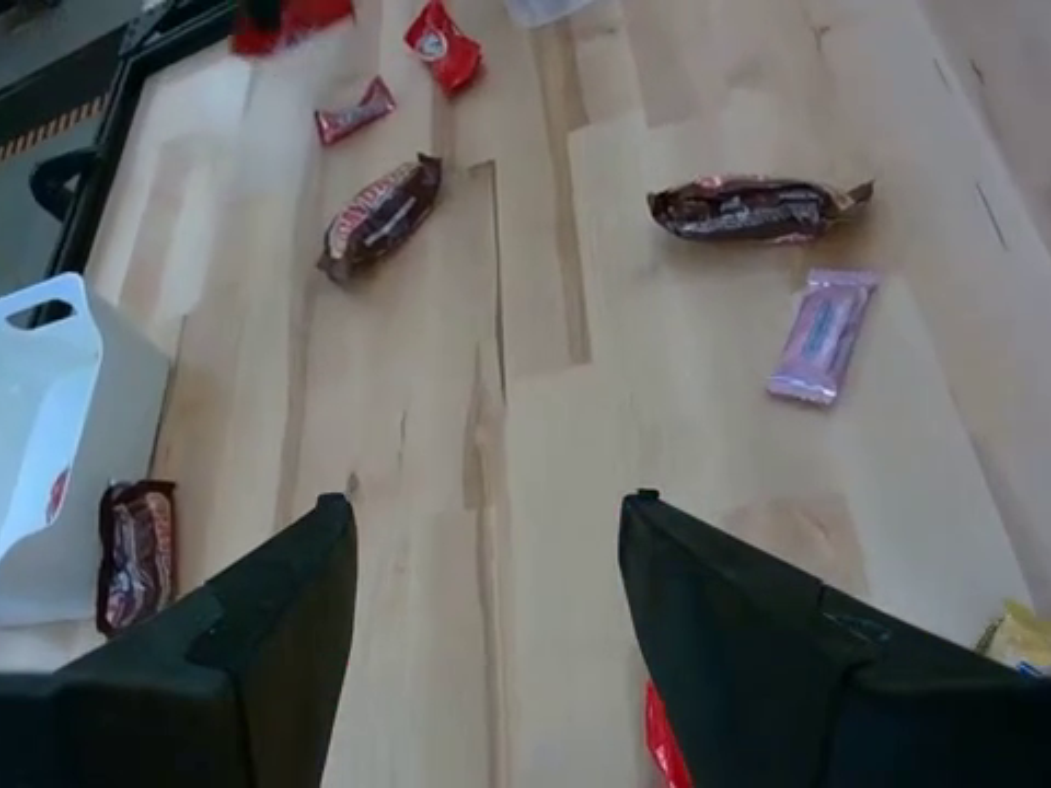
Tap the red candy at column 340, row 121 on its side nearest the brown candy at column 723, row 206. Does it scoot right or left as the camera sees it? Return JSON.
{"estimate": "left"}

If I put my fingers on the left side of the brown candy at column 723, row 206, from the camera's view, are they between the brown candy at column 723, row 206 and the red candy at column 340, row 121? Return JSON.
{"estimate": "yes"}

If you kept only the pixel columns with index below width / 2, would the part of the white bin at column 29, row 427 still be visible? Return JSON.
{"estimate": "yes"}

